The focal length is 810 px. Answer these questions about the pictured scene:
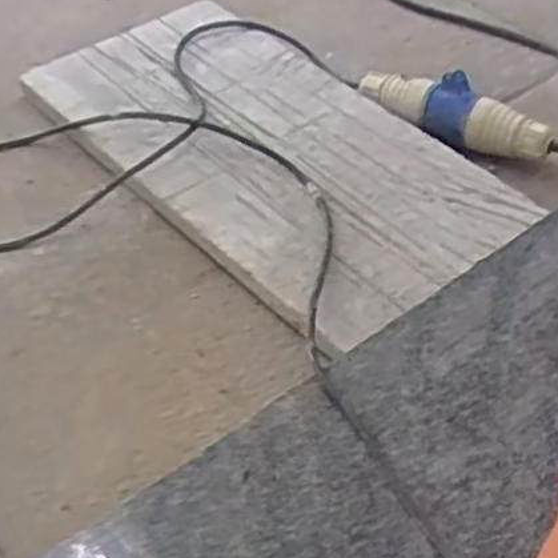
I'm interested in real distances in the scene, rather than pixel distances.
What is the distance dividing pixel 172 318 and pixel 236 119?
22.6 cm

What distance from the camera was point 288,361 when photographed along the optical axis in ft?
2.040

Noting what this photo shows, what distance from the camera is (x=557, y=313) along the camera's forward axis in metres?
0.564

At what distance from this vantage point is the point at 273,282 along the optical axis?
25.02 inches

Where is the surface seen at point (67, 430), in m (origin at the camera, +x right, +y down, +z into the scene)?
(-0.150, 0.110, 0.594)

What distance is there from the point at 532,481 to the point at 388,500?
0.089m

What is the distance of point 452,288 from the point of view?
0.587 metres

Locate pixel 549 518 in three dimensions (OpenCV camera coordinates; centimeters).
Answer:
(15.9, 14.1, 45.3)

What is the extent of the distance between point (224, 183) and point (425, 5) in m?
0.394

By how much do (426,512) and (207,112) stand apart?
46.1 cm

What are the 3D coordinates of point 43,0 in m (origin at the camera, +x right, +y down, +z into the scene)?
(-0.272, -0.323, 1.040)

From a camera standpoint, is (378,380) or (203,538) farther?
(378,380)

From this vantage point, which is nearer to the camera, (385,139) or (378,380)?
(378,380)

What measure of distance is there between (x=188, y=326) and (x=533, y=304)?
0.270 meters

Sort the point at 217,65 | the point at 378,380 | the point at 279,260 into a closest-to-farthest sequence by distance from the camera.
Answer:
the point at 378,380 → the point at 279,260 → the point at 217,65

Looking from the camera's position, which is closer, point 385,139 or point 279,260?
point 279,260

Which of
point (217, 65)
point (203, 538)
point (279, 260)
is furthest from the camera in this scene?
point (217, 65)

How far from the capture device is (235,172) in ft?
2.428

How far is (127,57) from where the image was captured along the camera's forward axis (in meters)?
0.882

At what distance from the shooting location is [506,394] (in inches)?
20.47

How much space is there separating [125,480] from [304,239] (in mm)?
238

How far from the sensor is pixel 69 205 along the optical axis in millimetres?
773

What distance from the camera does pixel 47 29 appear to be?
987 mm
